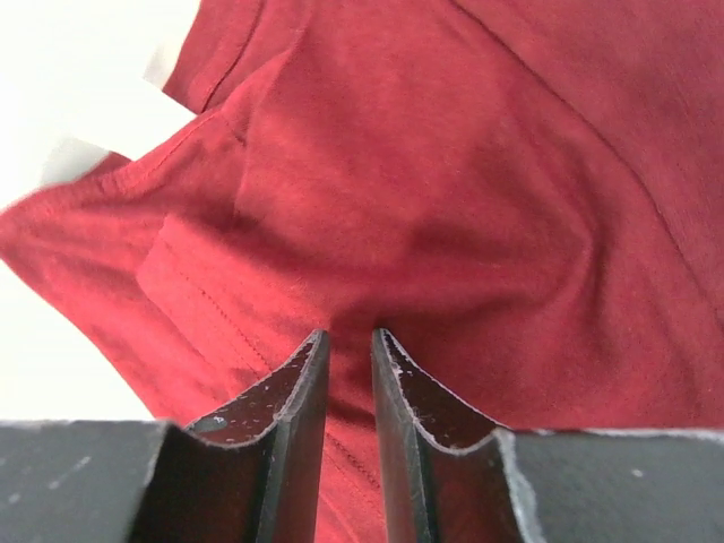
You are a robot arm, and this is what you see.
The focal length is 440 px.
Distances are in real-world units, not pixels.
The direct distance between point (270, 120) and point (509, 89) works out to 7.5 centimetres.
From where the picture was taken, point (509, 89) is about 12.5 centimetres away.
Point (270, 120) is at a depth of 14.5 centimetres.
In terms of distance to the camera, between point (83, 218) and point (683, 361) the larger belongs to point (83, 218).
